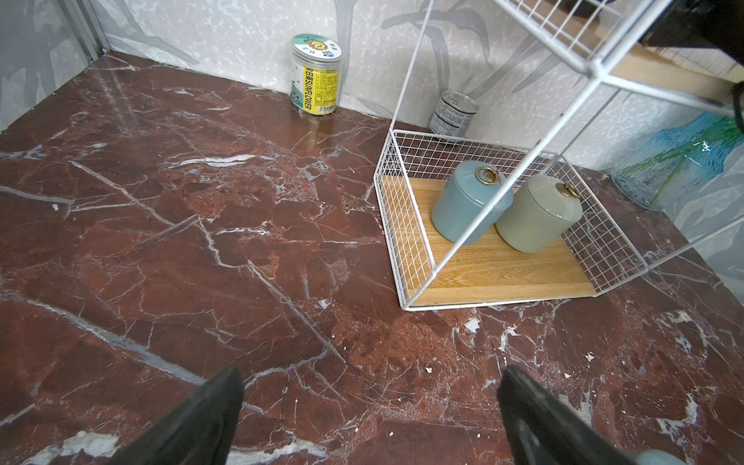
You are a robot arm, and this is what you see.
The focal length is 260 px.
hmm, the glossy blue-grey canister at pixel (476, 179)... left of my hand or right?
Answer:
Right
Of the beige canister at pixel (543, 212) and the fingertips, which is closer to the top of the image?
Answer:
The beige canister at pixel (543, 212)
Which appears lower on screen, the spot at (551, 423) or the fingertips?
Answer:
The spot at (551, 423)
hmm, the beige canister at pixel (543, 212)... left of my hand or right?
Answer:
Right
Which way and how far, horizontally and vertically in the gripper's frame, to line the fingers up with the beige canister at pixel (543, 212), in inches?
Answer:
8.2 in right; 1.3 in down
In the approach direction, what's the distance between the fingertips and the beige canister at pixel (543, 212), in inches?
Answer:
Approximately 8.9 in
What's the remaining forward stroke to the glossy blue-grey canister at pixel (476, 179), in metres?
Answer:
Approximately 0.230 m
